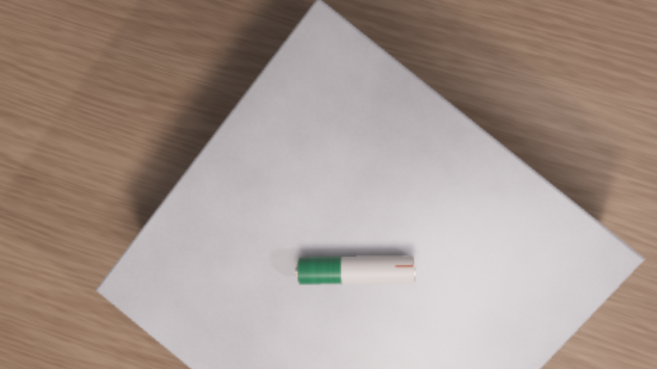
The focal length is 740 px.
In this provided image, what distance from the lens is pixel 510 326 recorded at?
287mm

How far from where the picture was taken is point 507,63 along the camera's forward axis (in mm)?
335

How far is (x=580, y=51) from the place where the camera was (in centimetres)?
33.1

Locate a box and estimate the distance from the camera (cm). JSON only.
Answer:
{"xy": [362, 192], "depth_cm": 28.5}

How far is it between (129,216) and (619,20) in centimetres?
24.4

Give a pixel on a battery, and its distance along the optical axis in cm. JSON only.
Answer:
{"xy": [355, 270], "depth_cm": 27.9}

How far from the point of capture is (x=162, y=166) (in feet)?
1.179

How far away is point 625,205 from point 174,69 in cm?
21.6

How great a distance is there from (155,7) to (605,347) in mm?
263

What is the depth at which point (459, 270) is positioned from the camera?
28.6 cm

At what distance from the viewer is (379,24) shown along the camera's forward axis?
339mm

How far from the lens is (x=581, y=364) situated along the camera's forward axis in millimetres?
352

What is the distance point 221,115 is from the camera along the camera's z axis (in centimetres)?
35.3

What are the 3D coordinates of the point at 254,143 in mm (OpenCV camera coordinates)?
(-29, -16, 287)

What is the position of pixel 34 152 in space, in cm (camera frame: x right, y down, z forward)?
(-14.7, -1.6, 36.5)
